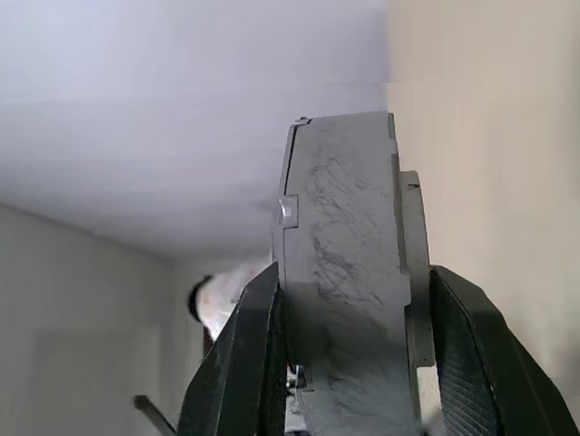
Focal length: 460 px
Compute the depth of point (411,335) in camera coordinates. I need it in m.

0.088 meters.

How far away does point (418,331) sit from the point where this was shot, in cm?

Close to 9.0 centimeters.

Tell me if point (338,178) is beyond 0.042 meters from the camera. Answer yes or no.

yes

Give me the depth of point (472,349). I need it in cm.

Point (472,349) sits about 7.2 centimeters away.

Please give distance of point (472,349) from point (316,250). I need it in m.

That's roughly 0.034 meters.

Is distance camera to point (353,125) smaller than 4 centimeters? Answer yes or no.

no

